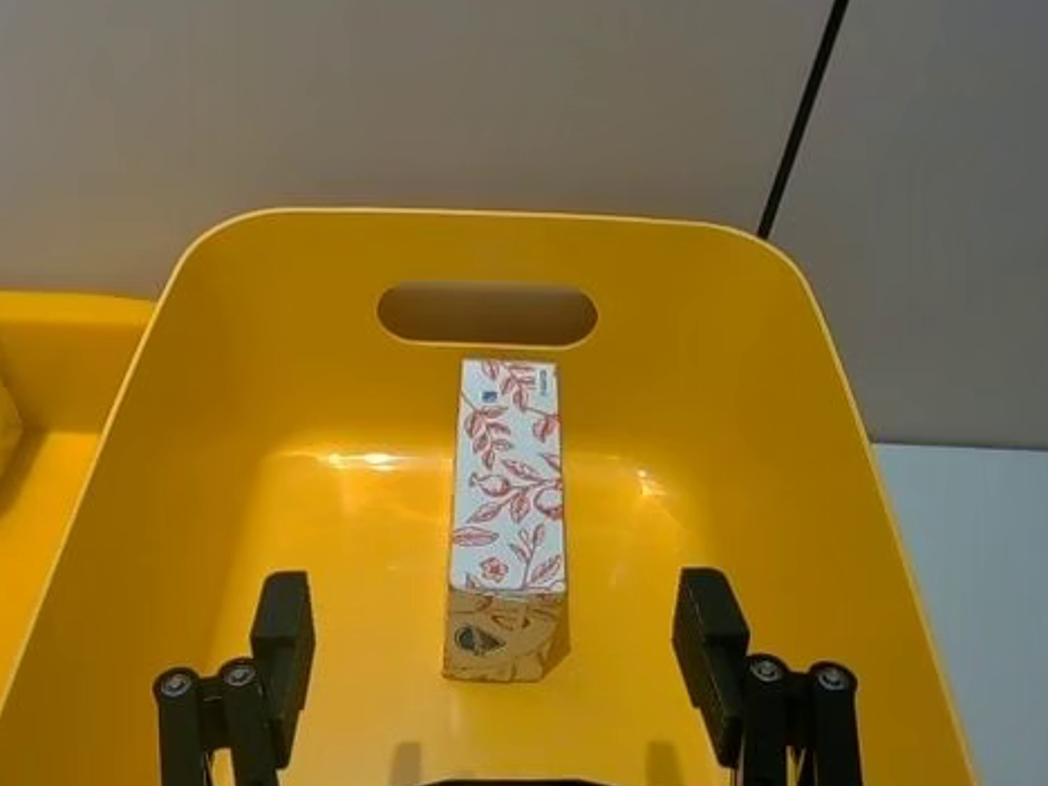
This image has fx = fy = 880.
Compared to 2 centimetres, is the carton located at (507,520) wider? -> Yes.
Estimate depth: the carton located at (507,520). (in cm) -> Approx. 28.0 centimetres.
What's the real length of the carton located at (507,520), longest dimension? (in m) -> Approx. 0.115 metres.
